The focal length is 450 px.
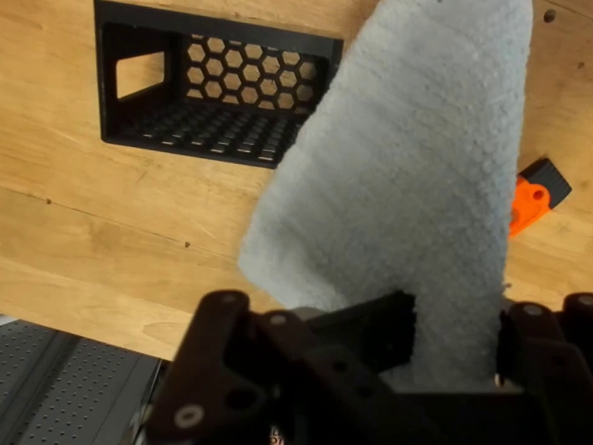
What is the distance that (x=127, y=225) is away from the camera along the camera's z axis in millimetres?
448

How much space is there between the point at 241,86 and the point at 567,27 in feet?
0.870

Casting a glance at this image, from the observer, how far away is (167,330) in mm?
496

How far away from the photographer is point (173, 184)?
427 millimetres

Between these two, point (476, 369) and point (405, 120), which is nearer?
point (476, 369)

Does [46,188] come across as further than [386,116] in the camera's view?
Yes

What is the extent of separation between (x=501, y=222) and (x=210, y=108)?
0.303 m

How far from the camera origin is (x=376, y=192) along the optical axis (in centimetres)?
14.6

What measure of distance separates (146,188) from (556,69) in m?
0.371

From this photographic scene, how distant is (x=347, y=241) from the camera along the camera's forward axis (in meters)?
0.152

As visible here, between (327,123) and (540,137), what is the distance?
31.0cm

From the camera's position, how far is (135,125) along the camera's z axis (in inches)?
12.02

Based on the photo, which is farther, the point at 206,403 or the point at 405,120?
the point at 405,120

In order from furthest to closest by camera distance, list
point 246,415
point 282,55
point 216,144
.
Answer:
1. point 282,55
2. point 216,144
3. point 246,415

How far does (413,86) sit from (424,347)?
0.082 m

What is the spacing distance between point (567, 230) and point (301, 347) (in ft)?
1.319

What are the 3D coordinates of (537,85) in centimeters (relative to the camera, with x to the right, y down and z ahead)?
(20.0, -11.4, 36.7)

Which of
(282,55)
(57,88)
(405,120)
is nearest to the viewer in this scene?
(405,120)

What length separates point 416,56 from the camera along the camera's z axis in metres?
0.140

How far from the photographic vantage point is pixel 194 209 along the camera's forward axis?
43.5 centimetres

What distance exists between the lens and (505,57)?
0.428 ft

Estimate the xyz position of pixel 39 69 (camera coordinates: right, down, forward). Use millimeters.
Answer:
(-215, -128, 394)

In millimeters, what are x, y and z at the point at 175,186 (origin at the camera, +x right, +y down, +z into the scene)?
(-112, -34, 427)
